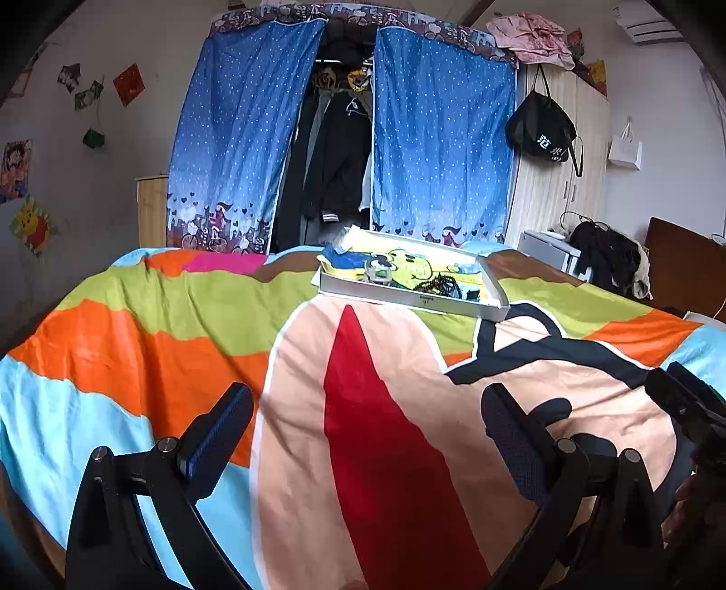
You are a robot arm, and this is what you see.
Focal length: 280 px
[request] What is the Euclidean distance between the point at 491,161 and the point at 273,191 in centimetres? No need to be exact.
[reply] Approx. 97 cm.
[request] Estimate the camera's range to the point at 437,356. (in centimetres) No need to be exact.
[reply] Approx. 43 cm.
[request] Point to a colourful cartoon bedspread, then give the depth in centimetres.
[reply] 182,327, 38 cm
